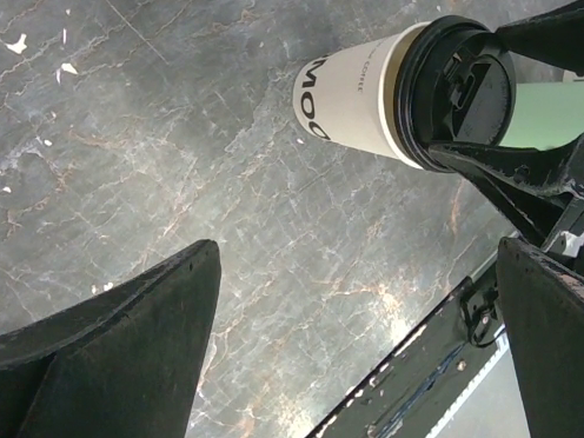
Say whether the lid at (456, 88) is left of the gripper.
No.
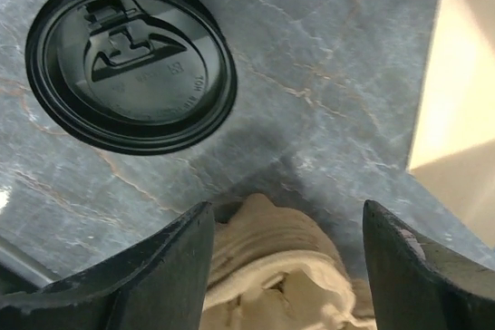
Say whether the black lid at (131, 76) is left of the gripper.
Yes.
